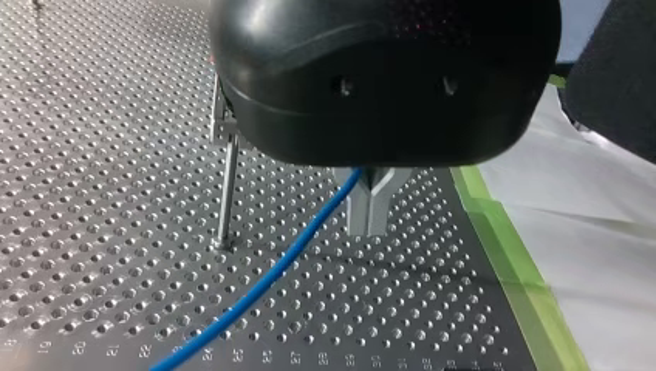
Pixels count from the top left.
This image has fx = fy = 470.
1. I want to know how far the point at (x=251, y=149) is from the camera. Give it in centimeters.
50.3
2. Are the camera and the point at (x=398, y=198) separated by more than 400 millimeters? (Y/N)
Y
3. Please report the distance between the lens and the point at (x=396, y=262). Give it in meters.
0.426
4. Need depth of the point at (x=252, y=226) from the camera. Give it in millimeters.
417
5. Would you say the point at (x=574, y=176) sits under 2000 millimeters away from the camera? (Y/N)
Y
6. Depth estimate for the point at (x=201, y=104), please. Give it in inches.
21.6
